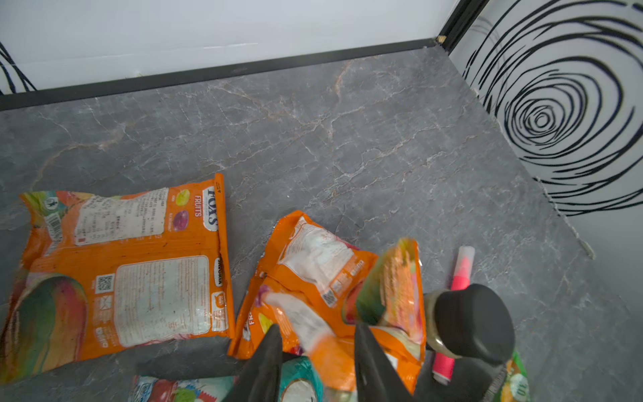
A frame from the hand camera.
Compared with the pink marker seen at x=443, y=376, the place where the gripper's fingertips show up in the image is higher.
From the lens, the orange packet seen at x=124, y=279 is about 16.7 centimeters away.
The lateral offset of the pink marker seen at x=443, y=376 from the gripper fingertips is 11.6 centimeters right.
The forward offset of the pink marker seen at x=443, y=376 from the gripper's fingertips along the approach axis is 5.5 centimeters.
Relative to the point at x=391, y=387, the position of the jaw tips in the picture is higher.
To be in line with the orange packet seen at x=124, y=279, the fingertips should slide 14.4 centimeters left.
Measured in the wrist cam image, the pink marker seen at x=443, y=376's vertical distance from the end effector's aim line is 13.6 centimeters down.
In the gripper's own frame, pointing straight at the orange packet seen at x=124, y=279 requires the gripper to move down.
